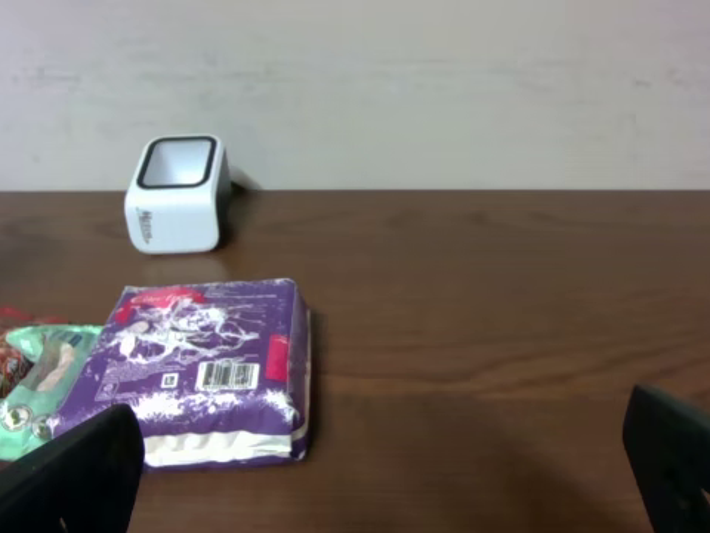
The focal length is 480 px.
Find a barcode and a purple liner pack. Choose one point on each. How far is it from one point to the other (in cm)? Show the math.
Barcode: at (225, 375), depth ≈ 25.5 cm
Purple liner pack: at (200, 357), depth ≈ 26.4 cm
Difference across the image ≈ 1.8 cm
Depth difference = 26.4 - 25.5 = 0.9 cm
Straight-line distance = √(difference across the image² + depth difference²) = √(1.8² + 0.9²) = 2.0 cm
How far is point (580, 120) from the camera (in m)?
0.556
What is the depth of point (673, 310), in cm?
38.8
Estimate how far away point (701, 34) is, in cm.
50.4
